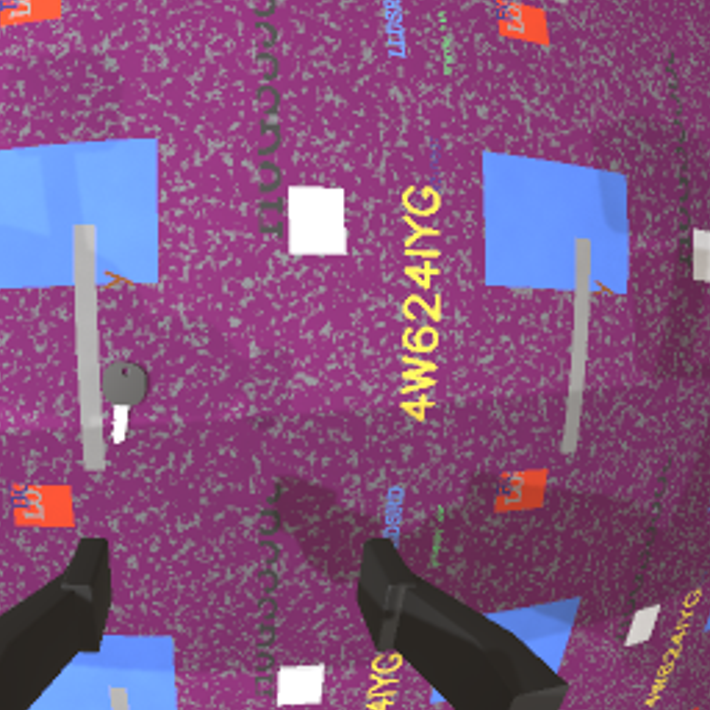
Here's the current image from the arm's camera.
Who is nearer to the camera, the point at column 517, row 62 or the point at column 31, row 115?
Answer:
point at column 31, row 115
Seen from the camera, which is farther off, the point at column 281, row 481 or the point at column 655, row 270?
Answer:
point at column 655, row 270
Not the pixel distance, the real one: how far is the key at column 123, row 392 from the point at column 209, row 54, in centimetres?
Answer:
17.2
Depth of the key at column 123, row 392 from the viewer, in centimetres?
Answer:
25.2
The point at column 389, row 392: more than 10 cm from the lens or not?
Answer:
Yes
